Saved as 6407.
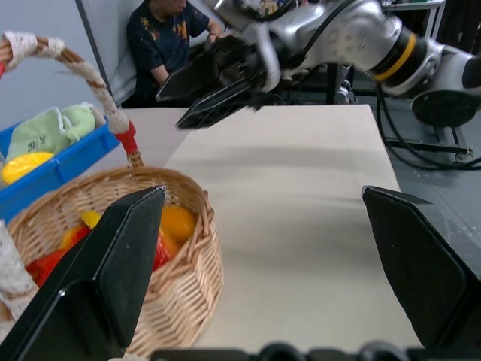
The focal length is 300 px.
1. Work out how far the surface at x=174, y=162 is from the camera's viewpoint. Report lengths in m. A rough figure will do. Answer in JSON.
{"answer_m": 0.56}
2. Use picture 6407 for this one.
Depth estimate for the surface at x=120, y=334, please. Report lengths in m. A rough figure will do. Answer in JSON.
{"answer_m": 0.07}
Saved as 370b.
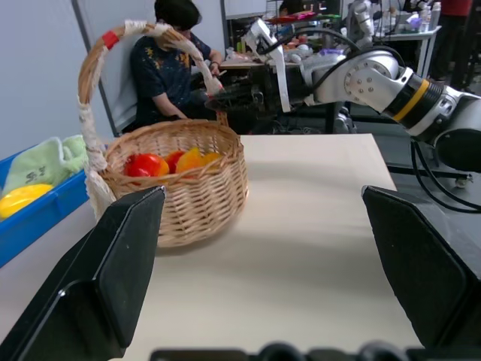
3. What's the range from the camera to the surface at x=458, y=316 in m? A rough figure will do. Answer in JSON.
{"answer_m": 0.06}
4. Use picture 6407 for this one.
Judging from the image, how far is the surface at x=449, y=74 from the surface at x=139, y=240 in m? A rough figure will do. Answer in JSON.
{"answer_m": 0.36}
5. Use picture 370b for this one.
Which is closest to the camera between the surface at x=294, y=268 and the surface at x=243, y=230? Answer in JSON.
{"answer": "surface at x=294, y=268"}
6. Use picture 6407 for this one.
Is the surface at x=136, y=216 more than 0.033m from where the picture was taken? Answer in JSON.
{"answer": true}
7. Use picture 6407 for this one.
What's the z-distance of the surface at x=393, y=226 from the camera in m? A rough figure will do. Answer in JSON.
{"answer_m": 0.08}
